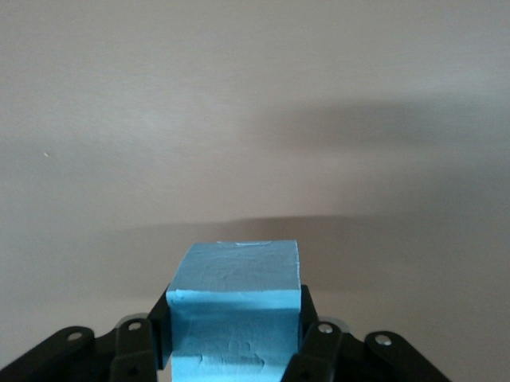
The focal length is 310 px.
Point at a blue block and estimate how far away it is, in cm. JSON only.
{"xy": [234, 292], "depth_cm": 13.0}
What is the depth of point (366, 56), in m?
0.200
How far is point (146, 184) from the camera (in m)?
0.230
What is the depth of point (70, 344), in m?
0.102
